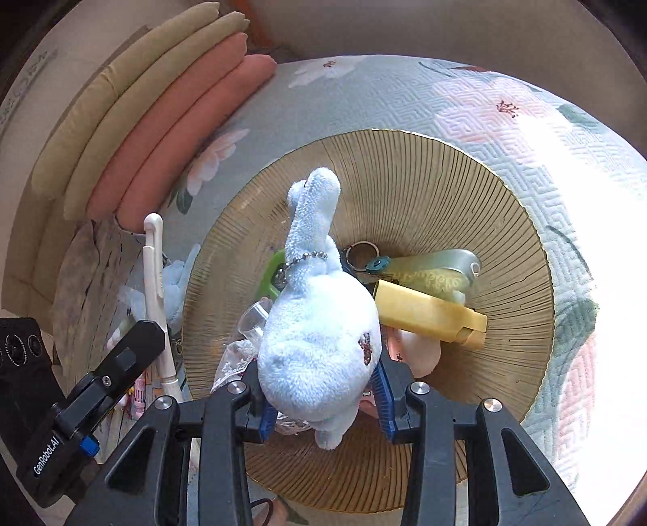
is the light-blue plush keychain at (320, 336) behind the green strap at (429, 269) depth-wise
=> no
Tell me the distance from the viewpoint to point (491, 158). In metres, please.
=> 0.188 m
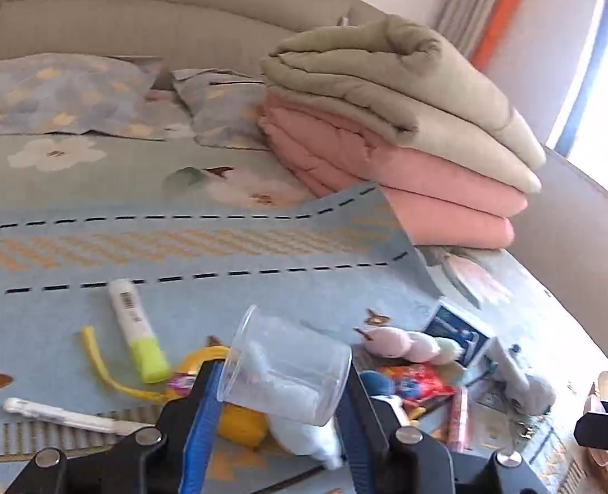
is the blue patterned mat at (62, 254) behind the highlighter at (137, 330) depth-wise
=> yes
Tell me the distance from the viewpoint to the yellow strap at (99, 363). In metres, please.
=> 0.219 m
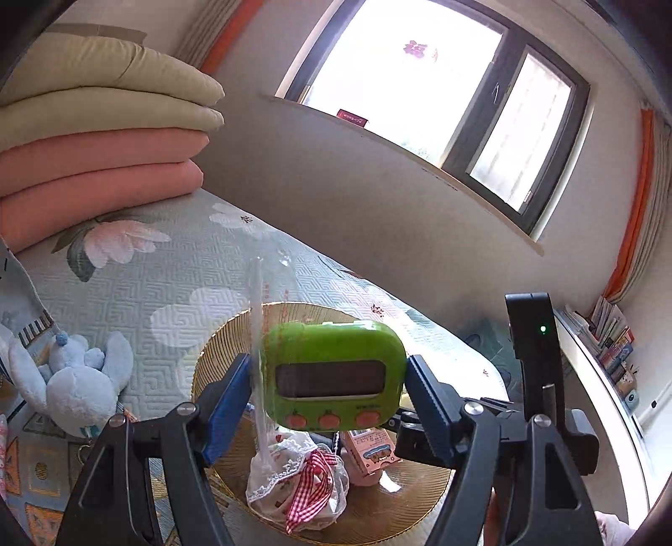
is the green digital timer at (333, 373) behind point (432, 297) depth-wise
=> no
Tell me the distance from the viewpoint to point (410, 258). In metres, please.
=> 1.193 m
